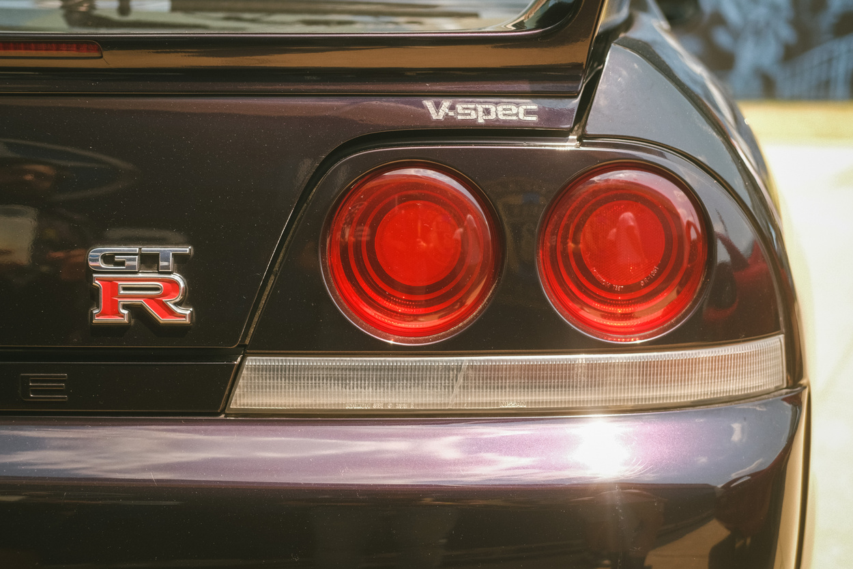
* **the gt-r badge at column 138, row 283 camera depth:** 90.8 centimetres.
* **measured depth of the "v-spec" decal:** 91.8 centimetres.
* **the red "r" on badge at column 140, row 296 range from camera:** 91.2 centimetres.
